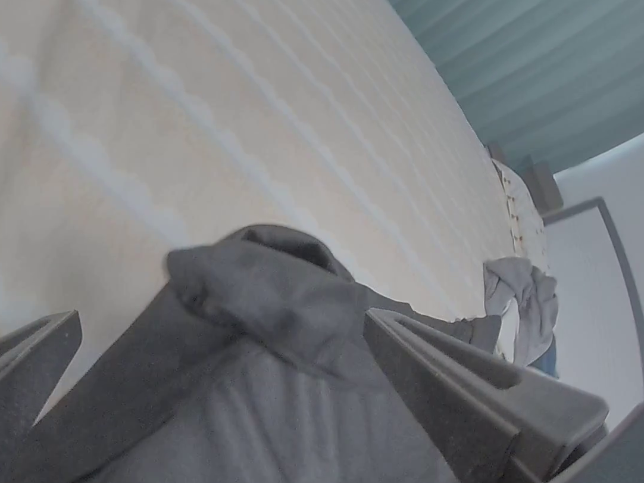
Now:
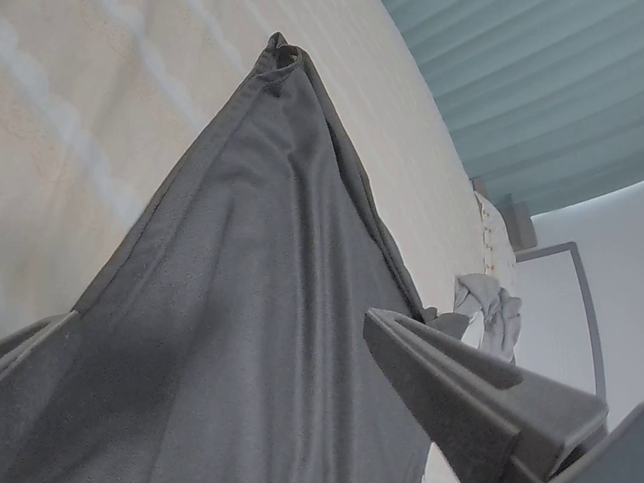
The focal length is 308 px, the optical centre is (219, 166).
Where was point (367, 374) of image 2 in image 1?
[380, 423]
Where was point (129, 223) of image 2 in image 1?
hidden
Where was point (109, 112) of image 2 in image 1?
out of view
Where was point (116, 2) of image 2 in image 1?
[3, 55]
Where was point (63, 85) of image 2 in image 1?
out of view
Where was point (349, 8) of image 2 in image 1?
out of view
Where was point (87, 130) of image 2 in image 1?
out of view
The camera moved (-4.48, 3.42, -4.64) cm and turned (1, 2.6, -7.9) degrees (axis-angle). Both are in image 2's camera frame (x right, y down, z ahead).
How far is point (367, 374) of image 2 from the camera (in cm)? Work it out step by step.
In image 1: (380, 423)
Lens distortion: too large to triangulate
Depth ≈ 23.4 cm
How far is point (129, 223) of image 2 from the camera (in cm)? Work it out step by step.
In image 1: hidden, so can't triangulate
Depth ≈ 14.9 cm
